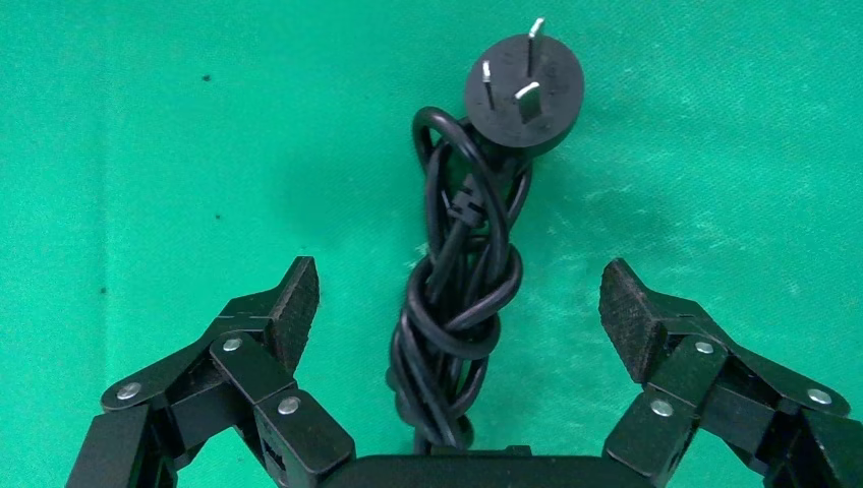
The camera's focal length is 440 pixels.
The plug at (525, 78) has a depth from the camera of 5 inches.
